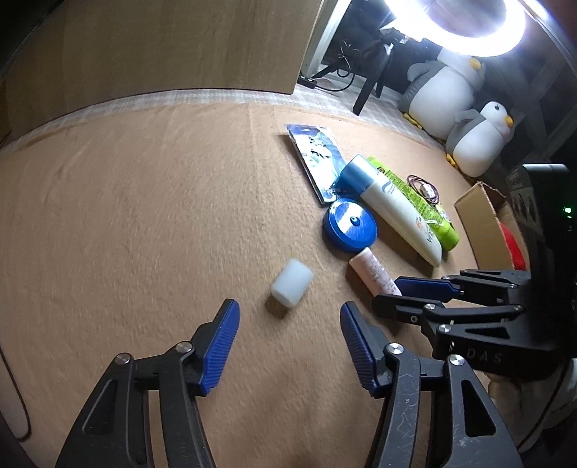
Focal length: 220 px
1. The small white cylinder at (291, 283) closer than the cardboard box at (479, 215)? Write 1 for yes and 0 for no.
1
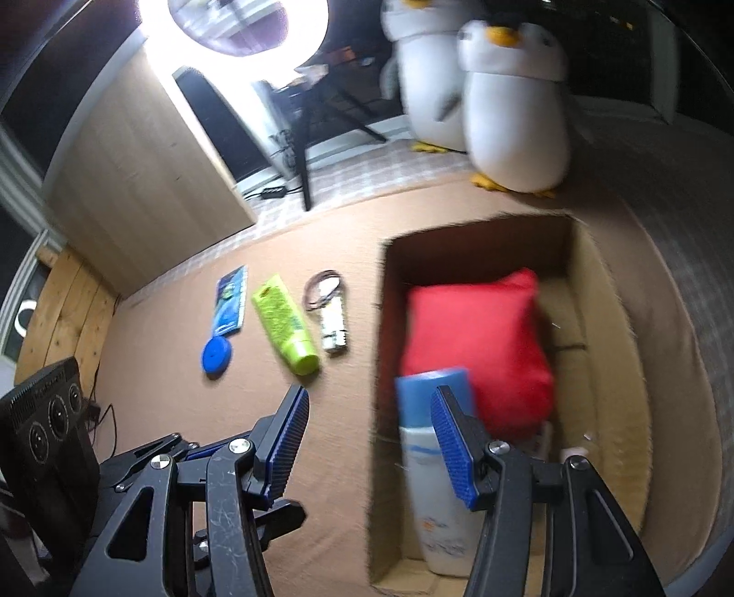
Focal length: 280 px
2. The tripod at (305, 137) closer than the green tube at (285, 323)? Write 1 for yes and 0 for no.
0
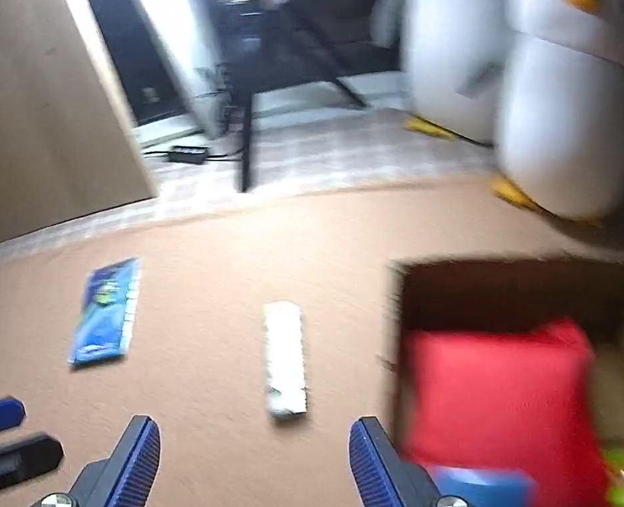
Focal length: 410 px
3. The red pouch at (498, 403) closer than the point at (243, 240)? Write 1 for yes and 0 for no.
1
